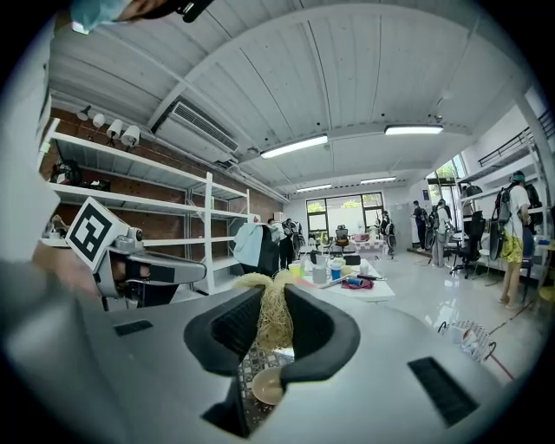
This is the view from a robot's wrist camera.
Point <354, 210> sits 4.78 m from the camera.
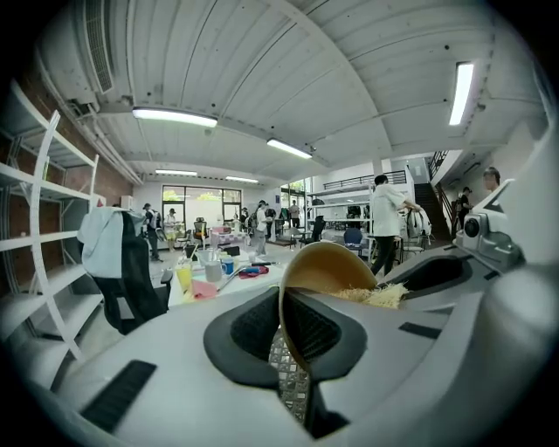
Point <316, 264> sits 0.14 m from the camera.
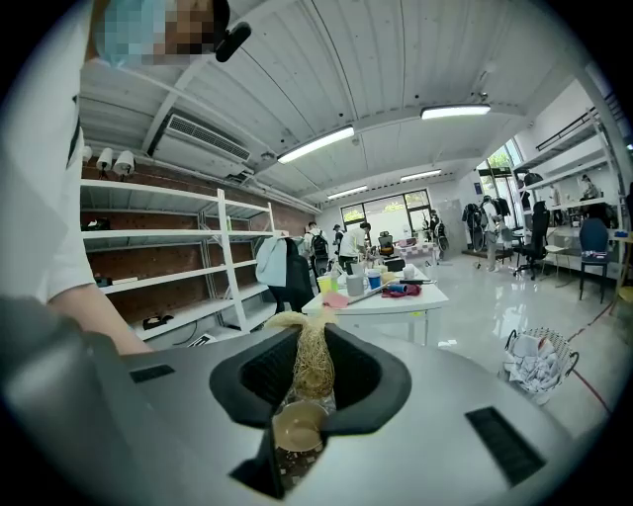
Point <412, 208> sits 4.45 m from the camera.
